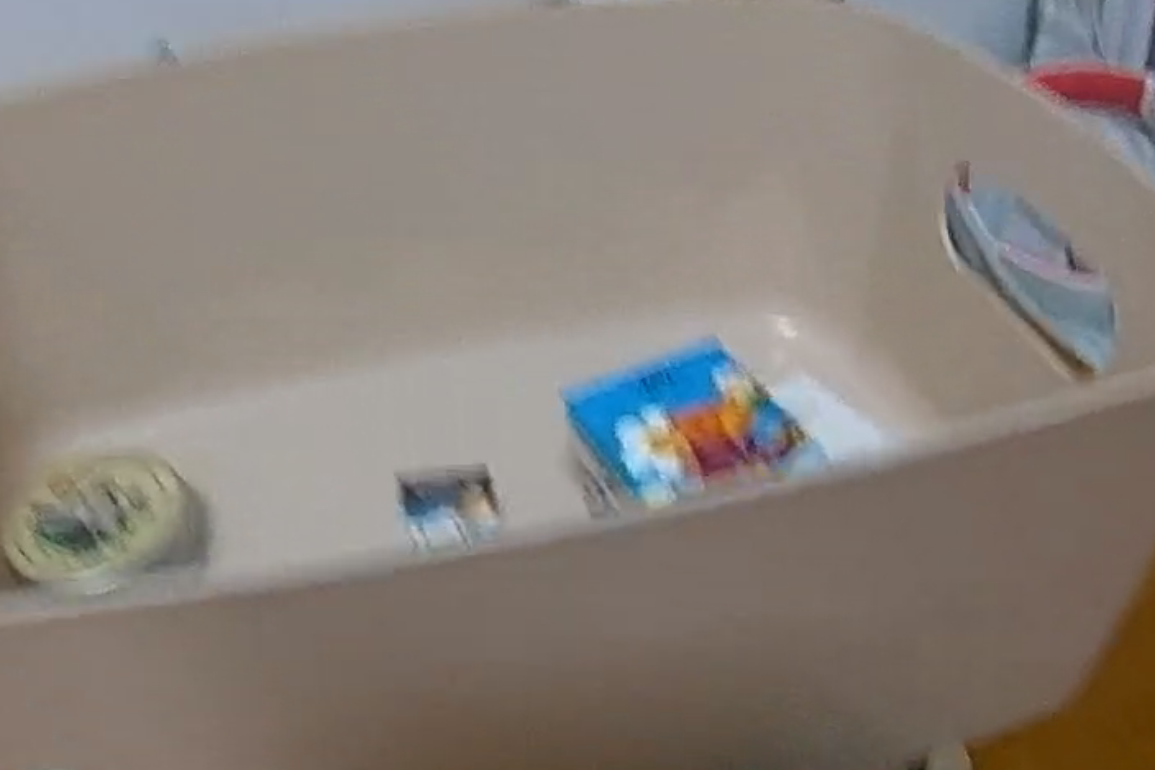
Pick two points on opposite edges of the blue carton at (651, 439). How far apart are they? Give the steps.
Real size ≈ 5.2 cm
Endpoints: (583, 463), (773, 397)
Apparent size = √((773 − 583)² + (463 − 397)²) = 201 px
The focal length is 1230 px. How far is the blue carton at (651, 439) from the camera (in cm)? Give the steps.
Distance = focal length × real size ÷ apparent size = 1230 × 5.2 ÷ 201 = 31.8 cm
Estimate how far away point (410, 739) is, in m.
0.20
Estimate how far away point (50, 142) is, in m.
0.32
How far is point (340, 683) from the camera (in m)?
0.18
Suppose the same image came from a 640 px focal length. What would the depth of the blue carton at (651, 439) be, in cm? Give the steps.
Distance = focal length × real size ÷ apparent size = 640 × 5.2 ÷ 201 = 16.6 cm
